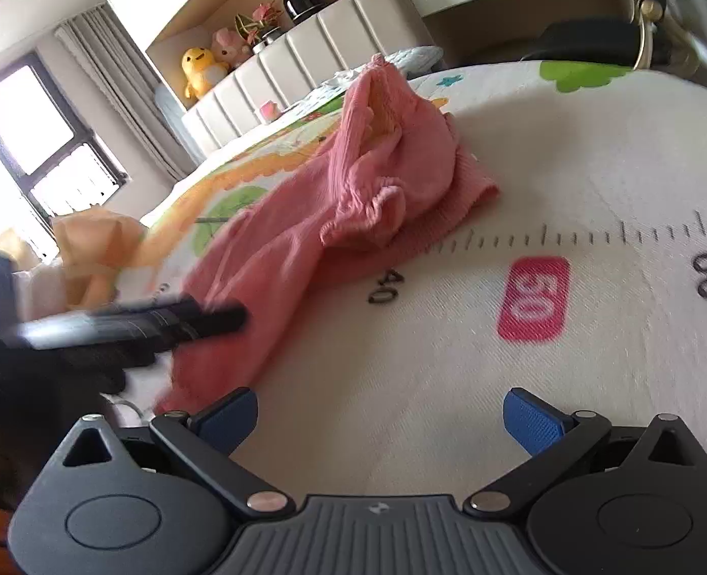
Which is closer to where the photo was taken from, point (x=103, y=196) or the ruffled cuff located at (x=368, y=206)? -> That's the ruffled cuff located at (x=368, y=206).
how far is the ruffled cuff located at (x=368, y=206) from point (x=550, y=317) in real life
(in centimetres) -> Looks like 13.4 centimetres.
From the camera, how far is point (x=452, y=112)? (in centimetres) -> The camera is 45.0 centimetres from point (x=452, y=112).
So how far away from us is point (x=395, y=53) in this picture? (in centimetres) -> Roughly 131.0 centimetres from the viewpoint.
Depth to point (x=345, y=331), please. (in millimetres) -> Looks like 255 millimetres.
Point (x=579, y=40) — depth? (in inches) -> Roughly 29.9 inches from the viewpoint.
